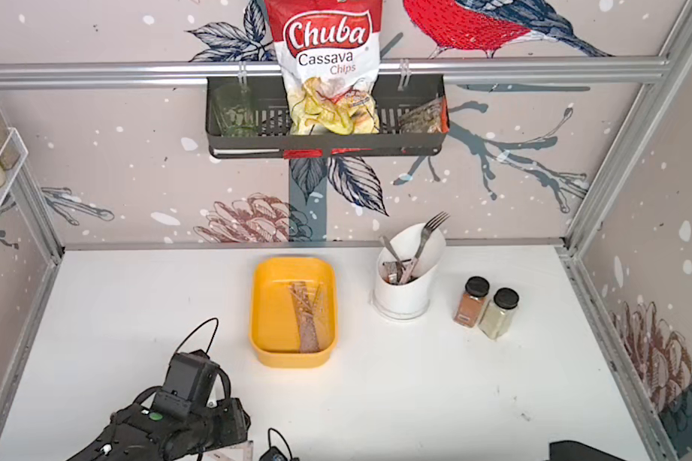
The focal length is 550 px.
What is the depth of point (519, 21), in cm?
92.0
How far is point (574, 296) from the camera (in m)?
1.146
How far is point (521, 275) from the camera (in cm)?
118.9
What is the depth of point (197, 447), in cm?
74.5
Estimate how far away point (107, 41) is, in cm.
93.9
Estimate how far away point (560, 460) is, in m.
0.482
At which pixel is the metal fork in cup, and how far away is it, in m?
(430, 225), 1.020 m
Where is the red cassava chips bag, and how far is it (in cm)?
(327, 35), 81.7 cm
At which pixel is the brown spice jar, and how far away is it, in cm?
(472, 299), 102.8 cm
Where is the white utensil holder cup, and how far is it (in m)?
(406, 266), 1.070 m
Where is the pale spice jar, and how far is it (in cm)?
(495, 321), 102.7 cm
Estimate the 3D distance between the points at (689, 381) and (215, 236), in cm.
95.4
